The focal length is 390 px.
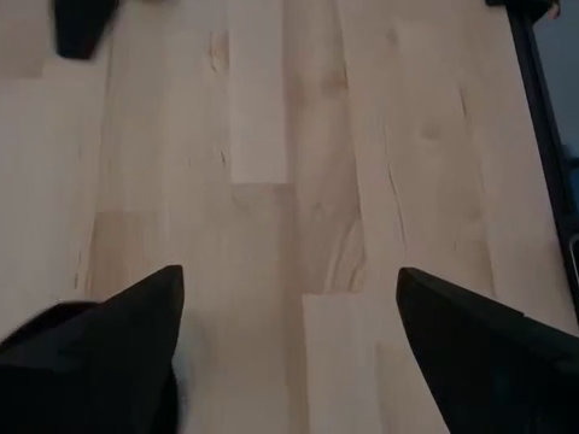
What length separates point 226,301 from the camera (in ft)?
0.84

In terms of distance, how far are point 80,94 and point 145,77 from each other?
0.159 feet

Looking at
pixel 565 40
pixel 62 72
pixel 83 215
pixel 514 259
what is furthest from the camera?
pixel 565 40

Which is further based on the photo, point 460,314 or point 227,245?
point 227,245

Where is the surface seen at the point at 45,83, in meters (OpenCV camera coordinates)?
(-0.179, -0.098, 0.272)

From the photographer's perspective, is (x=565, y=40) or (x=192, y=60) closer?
(x=192, y=60)

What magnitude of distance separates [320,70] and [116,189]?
0.591 ft

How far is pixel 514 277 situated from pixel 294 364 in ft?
0.57

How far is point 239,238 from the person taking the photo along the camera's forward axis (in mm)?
268

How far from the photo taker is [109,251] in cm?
25.2

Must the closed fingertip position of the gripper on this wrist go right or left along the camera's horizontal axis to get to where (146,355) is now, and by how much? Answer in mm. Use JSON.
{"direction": "left", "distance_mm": 32}

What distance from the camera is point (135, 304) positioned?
7.5 cm

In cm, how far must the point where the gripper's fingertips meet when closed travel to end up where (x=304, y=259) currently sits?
16.3

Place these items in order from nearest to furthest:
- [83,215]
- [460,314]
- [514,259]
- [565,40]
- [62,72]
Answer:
[460,314] → [83,215] → [62,72] → [514,259] → [565,40]

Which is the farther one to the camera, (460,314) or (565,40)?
(565,40)

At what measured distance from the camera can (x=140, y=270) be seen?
0.25 m

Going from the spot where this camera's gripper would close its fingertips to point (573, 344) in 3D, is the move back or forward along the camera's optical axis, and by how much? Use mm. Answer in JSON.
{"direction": "back", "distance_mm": 41}

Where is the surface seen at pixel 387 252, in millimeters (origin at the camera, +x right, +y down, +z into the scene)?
(69, 25, 284)

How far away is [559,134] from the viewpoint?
0.33 meters

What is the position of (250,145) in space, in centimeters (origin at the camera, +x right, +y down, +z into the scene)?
(-2.9, -5.3, 28.6)

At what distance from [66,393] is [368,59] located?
0.32 meters

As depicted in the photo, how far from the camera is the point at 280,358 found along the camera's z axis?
0.25 metres

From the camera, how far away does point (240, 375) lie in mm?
247

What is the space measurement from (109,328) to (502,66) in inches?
14.83

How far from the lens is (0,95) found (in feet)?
0.87

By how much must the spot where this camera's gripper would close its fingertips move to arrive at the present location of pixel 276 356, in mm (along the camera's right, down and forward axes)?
(-11, 71, 144)

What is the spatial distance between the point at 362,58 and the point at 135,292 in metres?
0.29
